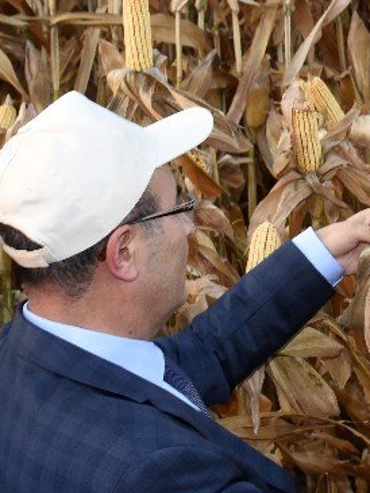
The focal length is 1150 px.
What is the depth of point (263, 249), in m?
2.283
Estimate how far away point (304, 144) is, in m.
2.340
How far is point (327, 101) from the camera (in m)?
2.520
